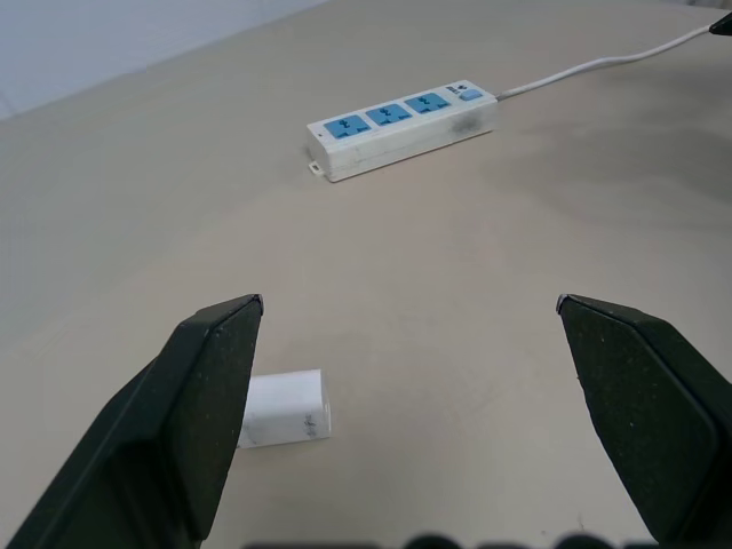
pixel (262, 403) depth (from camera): 8 inches.
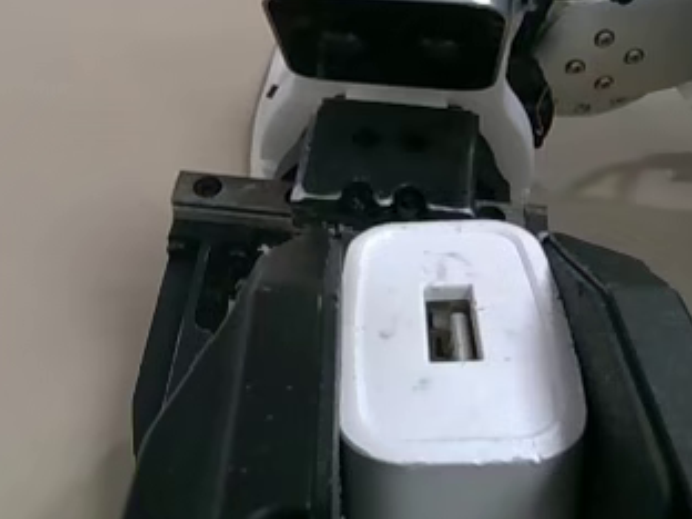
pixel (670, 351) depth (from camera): 3 inches.
